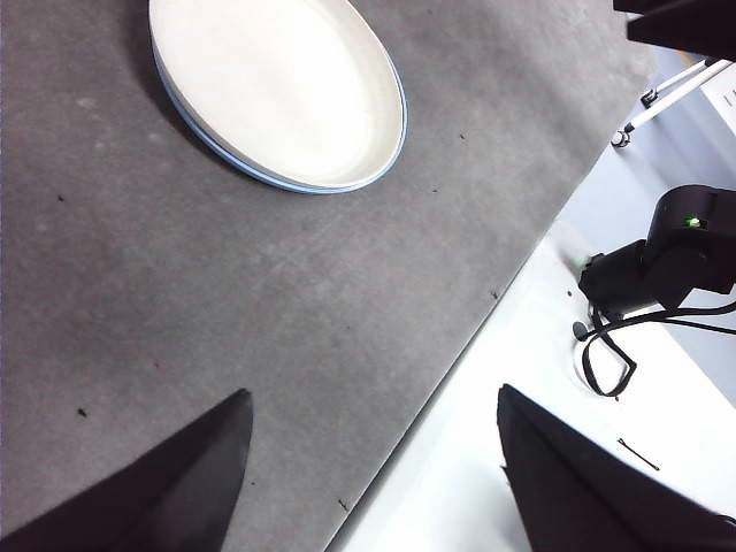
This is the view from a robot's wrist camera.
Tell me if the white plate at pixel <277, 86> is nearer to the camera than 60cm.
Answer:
yes
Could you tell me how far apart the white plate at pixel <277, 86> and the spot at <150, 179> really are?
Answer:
Close to 13.2cm.
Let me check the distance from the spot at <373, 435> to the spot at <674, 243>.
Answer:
Around 29.5cm, point to point.
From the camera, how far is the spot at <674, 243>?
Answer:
I'd say 43.5cm.
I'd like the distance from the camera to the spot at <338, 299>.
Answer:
Estimated at 37.4cm.
